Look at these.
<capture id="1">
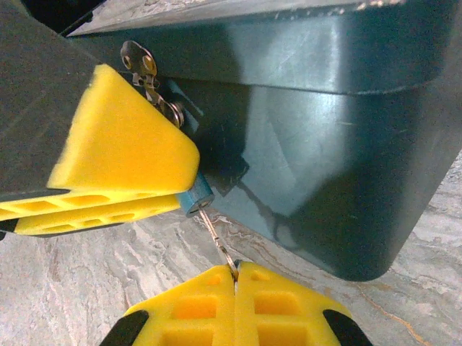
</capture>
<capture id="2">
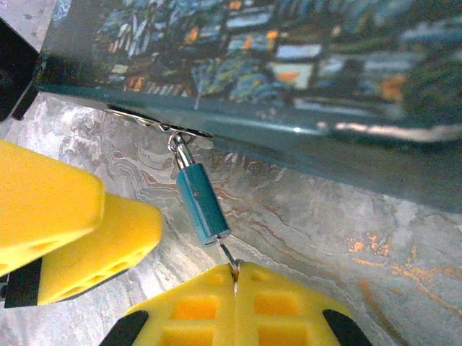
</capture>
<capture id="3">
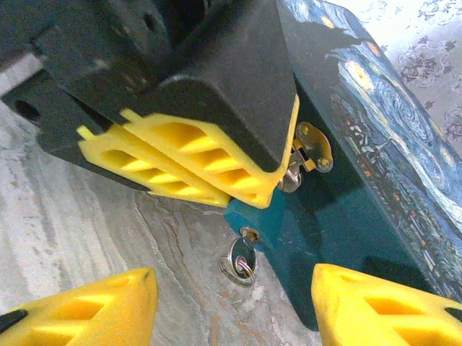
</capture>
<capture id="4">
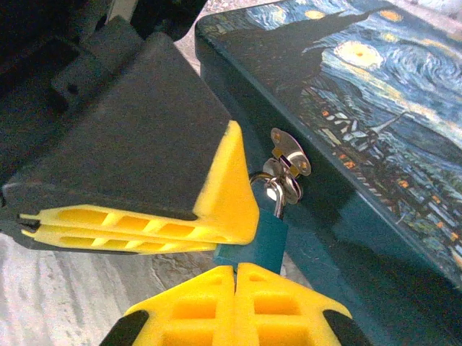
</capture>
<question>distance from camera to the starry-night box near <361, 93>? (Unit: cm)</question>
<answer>11.3</answer>
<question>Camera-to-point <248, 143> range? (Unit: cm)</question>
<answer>13.5</answer>
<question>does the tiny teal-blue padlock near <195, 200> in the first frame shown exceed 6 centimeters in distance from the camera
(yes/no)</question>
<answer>yes</answer>
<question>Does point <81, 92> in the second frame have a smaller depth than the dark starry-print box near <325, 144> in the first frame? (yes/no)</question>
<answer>no</answer>
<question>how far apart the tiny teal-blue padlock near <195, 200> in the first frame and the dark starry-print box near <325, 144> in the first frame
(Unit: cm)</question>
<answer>4.6</answer>
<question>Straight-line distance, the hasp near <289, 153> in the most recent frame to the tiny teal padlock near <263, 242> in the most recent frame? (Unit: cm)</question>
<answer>3.4</answer>
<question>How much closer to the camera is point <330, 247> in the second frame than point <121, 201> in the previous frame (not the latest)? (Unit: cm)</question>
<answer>2.7</answer>
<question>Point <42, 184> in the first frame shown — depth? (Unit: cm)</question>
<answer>6.3</answer>
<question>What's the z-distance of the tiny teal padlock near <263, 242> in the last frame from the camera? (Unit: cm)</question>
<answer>10.3</answer>
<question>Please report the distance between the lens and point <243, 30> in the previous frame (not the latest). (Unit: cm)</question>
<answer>5.9</answer>
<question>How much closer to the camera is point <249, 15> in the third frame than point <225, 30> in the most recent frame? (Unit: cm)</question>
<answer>7.0</answer>
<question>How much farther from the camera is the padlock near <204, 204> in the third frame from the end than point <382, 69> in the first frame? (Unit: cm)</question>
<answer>4.1</answer>
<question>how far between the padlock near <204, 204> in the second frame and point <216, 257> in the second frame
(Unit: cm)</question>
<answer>5.3</answer>
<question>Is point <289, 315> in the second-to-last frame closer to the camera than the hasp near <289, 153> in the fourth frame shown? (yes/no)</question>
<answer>no</answer>
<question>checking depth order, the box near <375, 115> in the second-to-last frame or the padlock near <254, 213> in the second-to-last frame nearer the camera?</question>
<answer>padlock</answer>
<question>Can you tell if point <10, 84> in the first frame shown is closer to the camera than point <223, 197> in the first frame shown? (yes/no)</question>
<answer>yes</answer>
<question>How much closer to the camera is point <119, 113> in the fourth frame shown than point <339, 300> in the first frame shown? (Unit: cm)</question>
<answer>7.4</answer>
